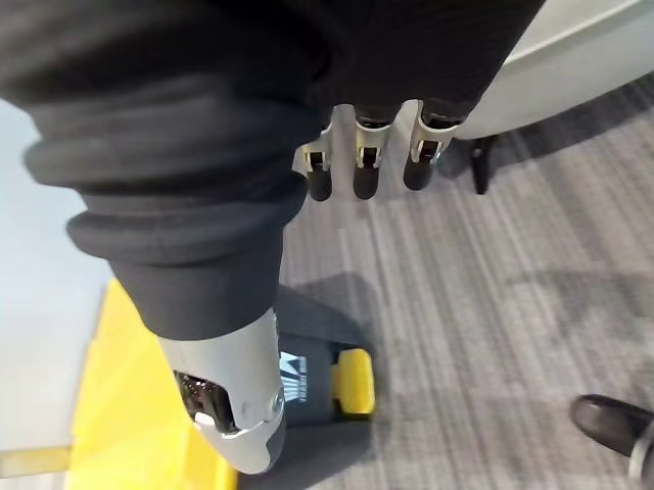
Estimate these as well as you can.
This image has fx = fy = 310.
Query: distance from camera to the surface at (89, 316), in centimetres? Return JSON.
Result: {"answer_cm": 55.6}
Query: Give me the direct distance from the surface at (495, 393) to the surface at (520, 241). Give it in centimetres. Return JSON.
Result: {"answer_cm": 29.4}
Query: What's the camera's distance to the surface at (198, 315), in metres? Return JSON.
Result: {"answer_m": 0.065}
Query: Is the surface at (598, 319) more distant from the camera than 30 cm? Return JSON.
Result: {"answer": true}
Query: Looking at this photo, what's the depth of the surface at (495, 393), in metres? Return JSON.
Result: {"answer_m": 0.551}
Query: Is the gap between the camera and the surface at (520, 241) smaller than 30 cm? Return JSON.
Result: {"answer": false}
